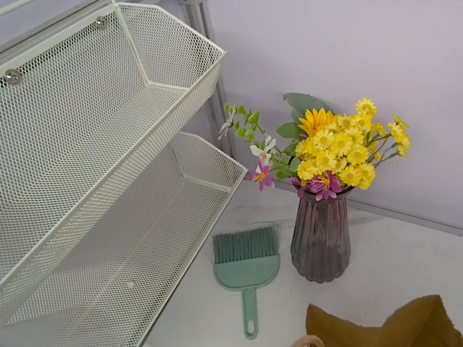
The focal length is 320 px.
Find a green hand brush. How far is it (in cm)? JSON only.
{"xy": [245, 267], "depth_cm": 58.0}
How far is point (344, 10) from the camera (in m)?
0.445
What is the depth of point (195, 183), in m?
0.550
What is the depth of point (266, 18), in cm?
50.2
